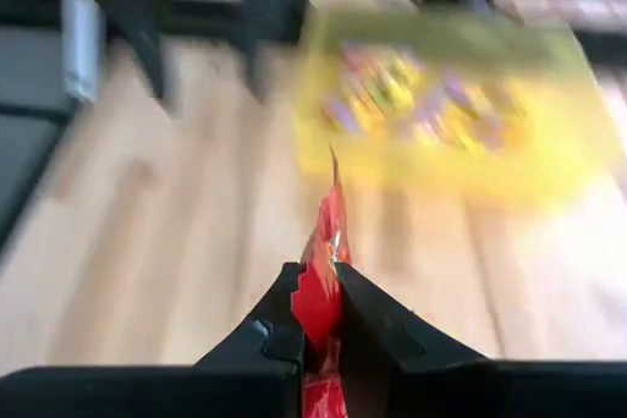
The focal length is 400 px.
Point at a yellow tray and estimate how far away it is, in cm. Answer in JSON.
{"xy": [476, 43], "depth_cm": 42.4}
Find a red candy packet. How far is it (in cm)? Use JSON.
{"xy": [318, 295], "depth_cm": 8.5}
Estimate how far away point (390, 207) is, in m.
0.34
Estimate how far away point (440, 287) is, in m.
0.30
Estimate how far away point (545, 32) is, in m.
0.40
